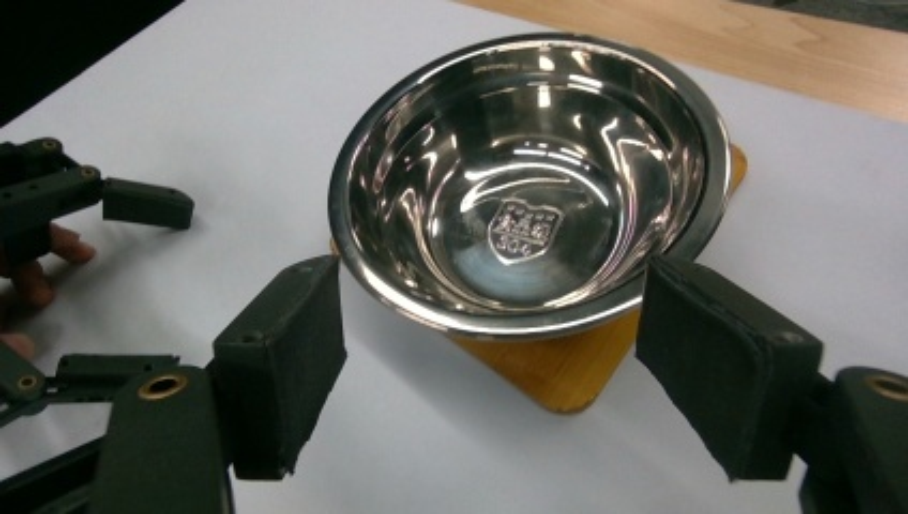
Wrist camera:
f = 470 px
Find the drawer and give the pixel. I don't see any drawer in this image.
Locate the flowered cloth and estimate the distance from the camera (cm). There isn't a flowered cloth in this view.
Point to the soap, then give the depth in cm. This photo doesn't show any soap.
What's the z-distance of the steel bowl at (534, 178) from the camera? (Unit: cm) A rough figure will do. That's 21 centimetres.
